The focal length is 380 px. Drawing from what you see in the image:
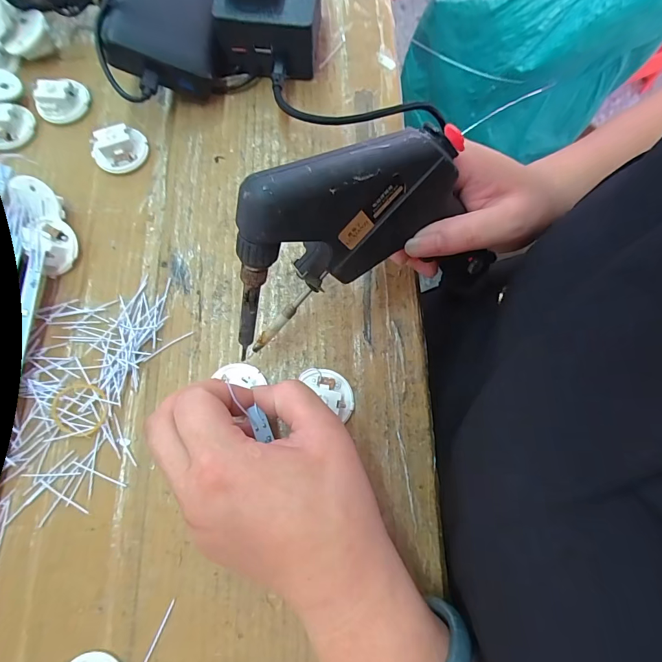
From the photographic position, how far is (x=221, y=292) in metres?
0.260

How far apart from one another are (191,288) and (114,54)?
168mm

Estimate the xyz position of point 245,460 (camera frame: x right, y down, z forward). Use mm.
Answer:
(-36, 54, 157)

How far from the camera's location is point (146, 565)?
0.711 feet

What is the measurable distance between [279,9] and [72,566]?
1.253ft

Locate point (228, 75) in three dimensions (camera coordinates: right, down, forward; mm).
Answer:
(-81, -202, 301)

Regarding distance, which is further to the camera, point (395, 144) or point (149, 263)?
point (149, 263)

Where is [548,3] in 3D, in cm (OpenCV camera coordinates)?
(28.9, -43.6, 50.5)

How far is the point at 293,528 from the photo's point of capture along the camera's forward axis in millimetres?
153

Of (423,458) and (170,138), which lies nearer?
(423,458)

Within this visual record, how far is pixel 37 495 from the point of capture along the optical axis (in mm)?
223

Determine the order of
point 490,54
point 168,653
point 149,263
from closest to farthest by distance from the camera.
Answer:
point 168,653
point 149,263
point 490,54

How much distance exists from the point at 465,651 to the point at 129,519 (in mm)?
187

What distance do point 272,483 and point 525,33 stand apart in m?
0.670

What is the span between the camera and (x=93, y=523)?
0.725 ft

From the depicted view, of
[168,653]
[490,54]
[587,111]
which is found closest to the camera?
[168,653]

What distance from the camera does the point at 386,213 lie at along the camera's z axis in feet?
0.610

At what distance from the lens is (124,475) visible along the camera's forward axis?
227 mm

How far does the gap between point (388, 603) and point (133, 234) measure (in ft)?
0.884

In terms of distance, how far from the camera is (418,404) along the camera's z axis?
24.3 cm

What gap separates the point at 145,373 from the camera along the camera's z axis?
24.5 centimetres

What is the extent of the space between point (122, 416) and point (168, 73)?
0.781ft

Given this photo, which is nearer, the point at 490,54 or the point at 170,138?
the point at 170,138
